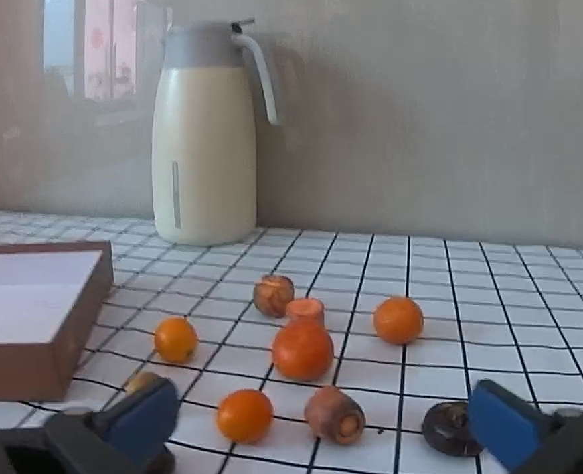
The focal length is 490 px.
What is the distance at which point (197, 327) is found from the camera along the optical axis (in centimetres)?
41.5

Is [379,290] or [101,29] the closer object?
[379,290]

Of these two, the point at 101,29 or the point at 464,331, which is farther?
the point at 101,29

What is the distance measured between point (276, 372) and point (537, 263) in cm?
37.4

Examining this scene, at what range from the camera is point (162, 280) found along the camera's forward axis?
0.510m

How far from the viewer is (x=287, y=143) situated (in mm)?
667

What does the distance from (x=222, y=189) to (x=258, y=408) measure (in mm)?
361

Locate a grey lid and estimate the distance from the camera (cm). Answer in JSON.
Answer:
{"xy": [201, 48], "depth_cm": 54.9}

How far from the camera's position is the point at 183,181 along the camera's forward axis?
57.9cm

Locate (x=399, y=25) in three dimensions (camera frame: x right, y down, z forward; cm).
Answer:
(13.4, -27.4, 59.3)

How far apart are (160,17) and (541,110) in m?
0.541

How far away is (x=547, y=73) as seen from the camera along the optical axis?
0.563 metres

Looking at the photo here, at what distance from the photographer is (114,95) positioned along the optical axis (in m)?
0.707

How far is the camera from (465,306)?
446 mm

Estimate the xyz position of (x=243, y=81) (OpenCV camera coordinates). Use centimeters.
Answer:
(-5.9, -18.9, 58.6)

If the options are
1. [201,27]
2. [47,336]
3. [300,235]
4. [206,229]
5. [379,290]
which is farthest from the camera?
[300,235]

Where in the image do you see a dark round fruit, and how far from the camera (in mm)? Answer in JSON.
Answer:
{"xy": [450, 428], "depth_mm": 255}

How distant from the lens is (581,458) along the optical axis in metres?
0.067

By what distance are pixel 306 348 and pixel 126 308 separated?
205 mm
